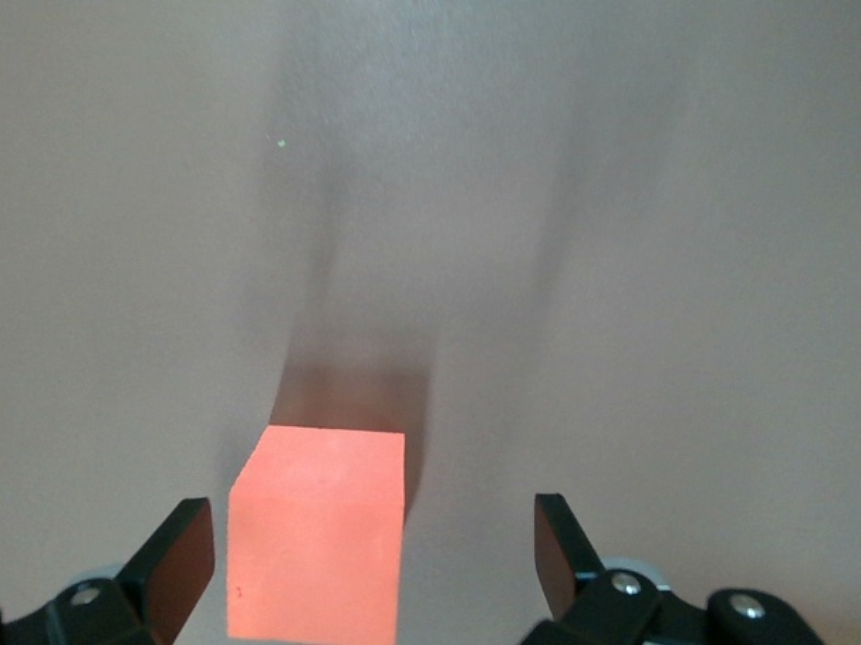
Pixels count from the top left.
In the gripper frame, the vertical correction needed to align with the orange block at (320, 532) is 2.0cm down.
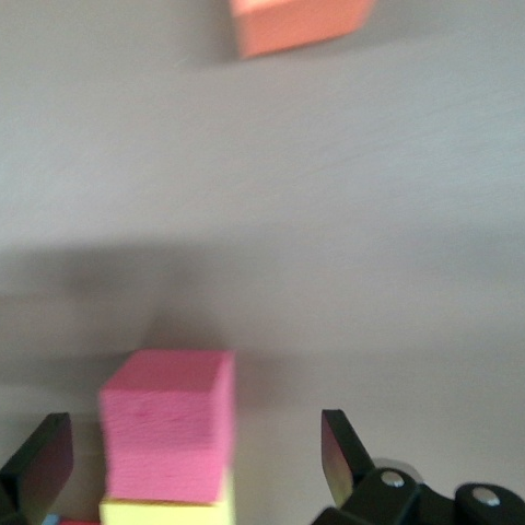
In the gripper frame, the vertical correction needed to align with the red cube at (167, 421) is 2.4cm down.
